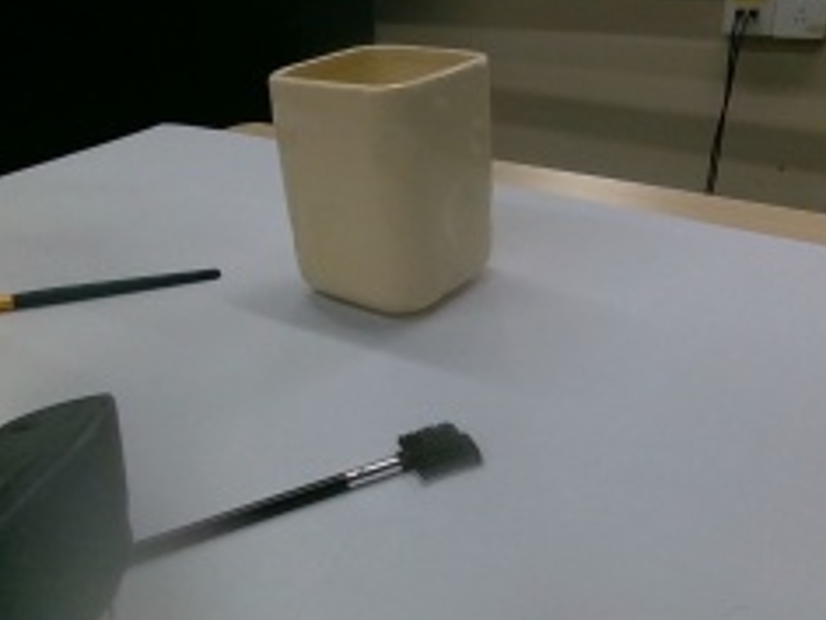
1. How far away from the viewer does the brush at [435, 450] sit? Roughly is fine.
28 cm
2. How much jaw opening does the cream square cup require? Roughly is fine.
10 cm
